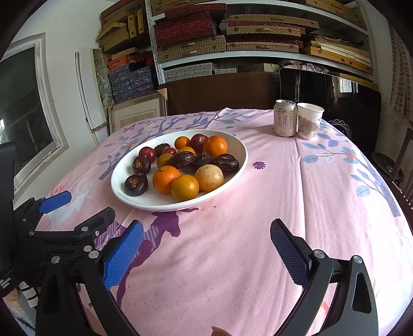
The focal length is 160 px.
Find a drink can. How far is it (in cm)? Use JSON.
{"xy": [284, 118], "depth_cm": 33.8}
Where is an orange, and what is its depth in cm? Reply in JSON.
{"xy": [166, 179], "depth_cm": 22.2}
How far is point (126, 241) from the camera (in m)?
0.078
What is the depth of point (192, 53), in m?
0.893
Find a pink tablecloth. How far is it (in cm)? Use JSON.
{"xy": [284, 194], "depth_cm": 21.8}
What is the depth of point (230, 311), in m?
0.106
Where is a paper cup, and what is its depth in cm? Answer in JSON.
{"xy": [309, 120], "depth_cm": 30.6}
